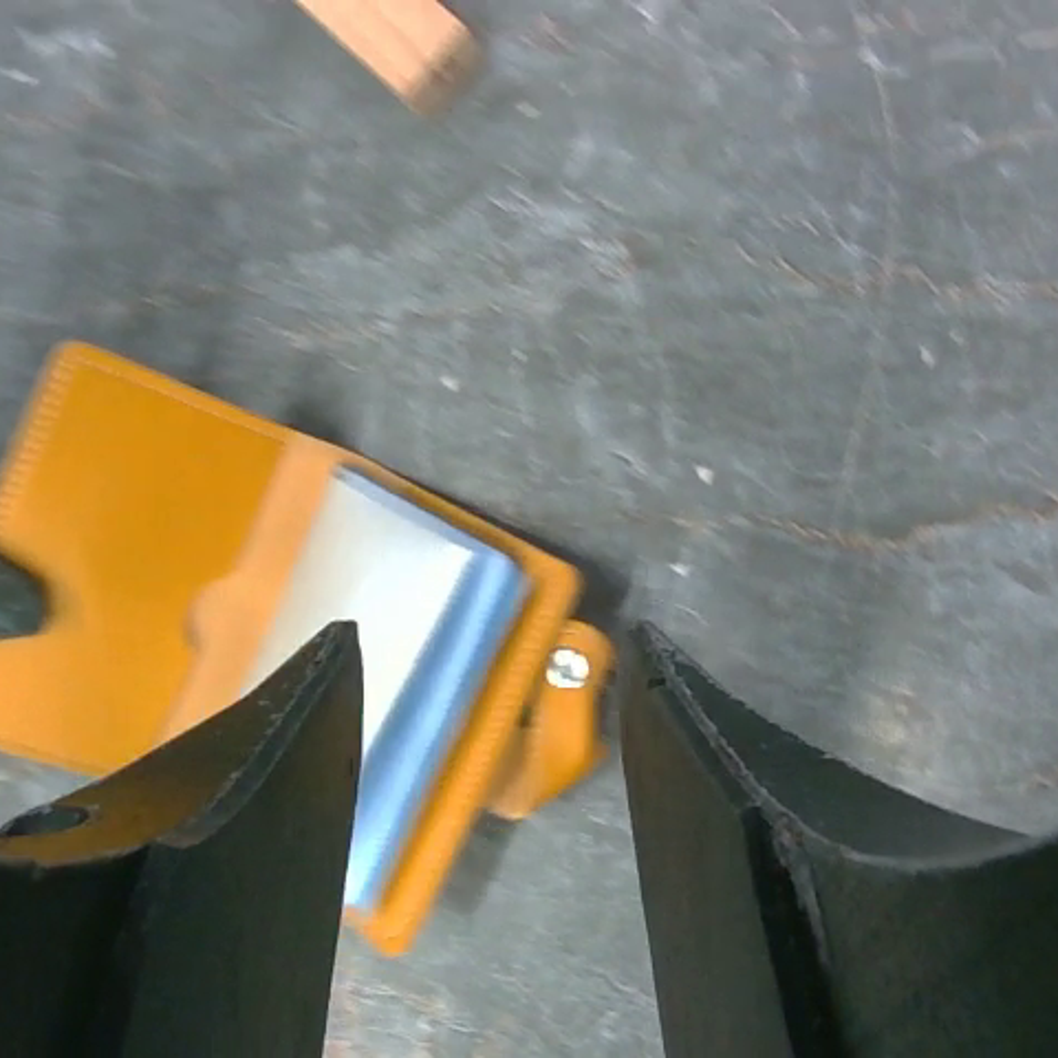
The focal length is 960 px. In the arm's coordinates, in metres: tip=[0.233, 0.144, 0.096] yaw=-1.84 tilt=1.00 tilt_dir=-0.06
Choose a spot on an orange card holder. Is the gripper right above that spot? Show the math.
Orange card holder: pixel (157, 497)
Going straight down, the gripper lands at: (596, 627)
Offset right in the image ≈ -0.101 m
Offset up in the image ≈ 0.031 m
Image right, in the arm's axes = (cos(yaw), sin(yaw)) = (cos(-1.84), sin(-1.84)) = (-0.266, -0.964)
Image up, in the arm's axes = (-sin(yaw), cos(yaw)) = (0.964, -0.266)
Move = offset right · image right + offset up · image up = -0.101 · (-0.266, -0.964) + 0.031 · (0.964, -0.266) = (0.057, 0.089) m
New position = tip + move = (0.233, 0.144) + (0.057, 0.089) = (0.290, 0.233) m
Distance to move = √(0.057² + 0.089²) = 0.106 m
Lined up (within 0.02 m)? 0.106 ≥ 0.02, so no
